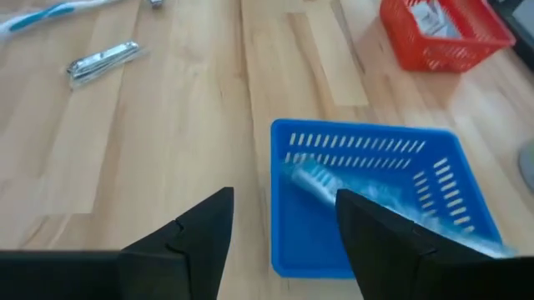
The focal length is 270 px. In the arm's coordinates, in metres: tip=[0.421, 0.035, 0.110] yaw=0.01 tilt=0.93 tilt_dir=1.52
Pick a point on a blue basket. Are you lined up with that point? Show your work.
Blue basket: at (288, 242)
Where the gripper would land if it went straight down: (273, 240)
Offset right in the picture ≈ 0.018 m
Offset up in the picture ≈ 0.012 m
Picture right, in the arm's axes = (cos(yaw), sin(yaw)) = (cos(0.01), sin(0.01)) = (1.000, 0.010)
Picture up, in the arm's axes = (-sin(yaw), cos(yaw)) = (-0.010, 1.000)
Move = offset right × picture right + offset up × picture up = 0.018 × (1.000, 0.010) + 0.012 × (-0.010, 1.000) = (0.018, 0.012) m
Goal = tip + move = (0.421, 0.035) + (0.018, 0.012) = (0.439, 0.047) m
Distance to move = √(0.018² + 0.012²) = 0.022 m
Lined up (within 0.02 m)? 0.022 ≥ 0.02, so no
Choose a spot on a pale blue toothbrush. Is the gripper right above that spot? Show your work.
Pale blue toothbrush: at (321, 178)
Where the gripper would land if it went straight down: (273, 240)
Offset right in the picture ≈ 0.042 m
Offset up in the picture ≈ 0.054 m
Picture right, in the arm's axes = (cos(yaw), sin(yaw)) = (cos(0.01), sin(0.01)) = (1.000, 0.010)
Picture up, in the arm's axes = (-sin(yaw), cos(yaw)) = (-0.010, 1.000)
Move = offset right × picture right + offset up × picture up = 0.042 × (1.000, 0.010) + 0.054 × (-0.010, 1.000) = (0.041, 0.054) m
Goal = tip + move = (0.421, 0.035) + (0.041, 0.054) = (0.462, 0.089) m
Distance to move = √(0.041² + 0.054²) = 0.068 m
Lined up (within 0.02 m)? 0.068 ≥ 0.02, so no
